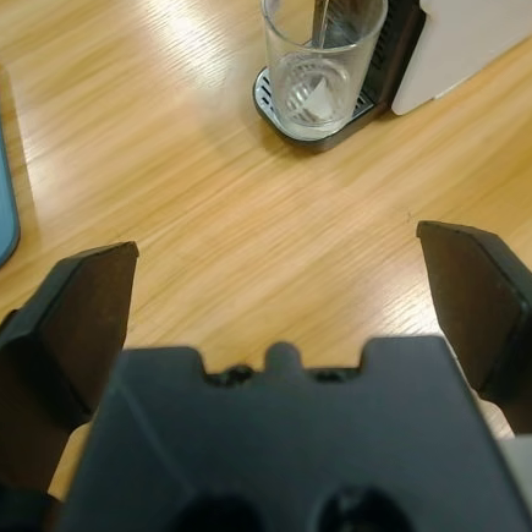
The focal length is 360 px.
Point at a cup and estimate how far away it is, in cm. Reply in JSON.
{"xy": [323, 10], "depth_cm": 25.9}
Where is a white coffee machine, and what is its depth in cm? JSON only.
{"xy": [462, 7], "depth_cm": 22.3}
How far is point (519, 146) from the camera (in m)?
0.305
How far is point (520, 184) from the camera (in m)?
0.296
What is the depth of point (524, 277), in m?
0.080
